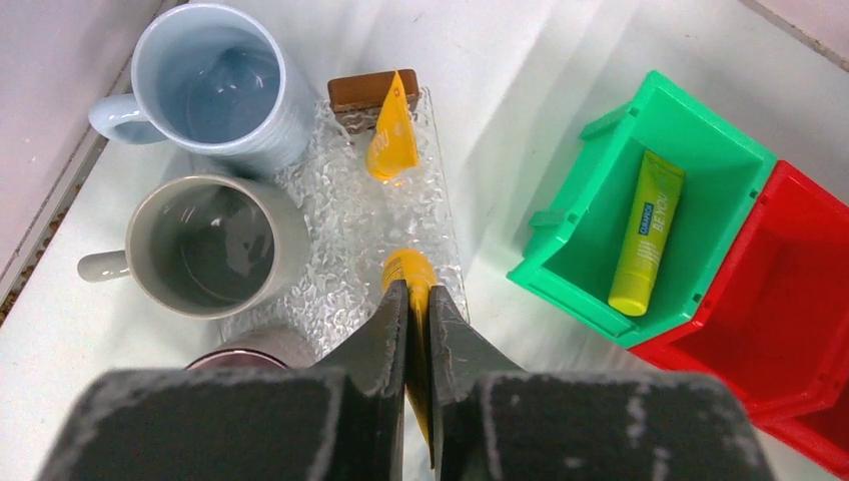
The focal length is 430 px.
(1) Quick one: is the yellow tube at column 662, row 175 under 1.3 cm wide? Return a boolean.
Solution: False
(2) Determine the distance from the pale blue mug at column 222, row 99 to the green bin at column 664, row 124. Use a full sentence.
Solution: Measured in 3D, the distance from the pale blue mug at column 222, row 99 to the green bin at column 664, row 124 is 35.2 cm.
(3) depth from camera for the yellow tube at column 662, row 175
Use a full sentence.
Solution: From the lens, the yellow tube at column 662, row 175 is about 37.8 cm away.
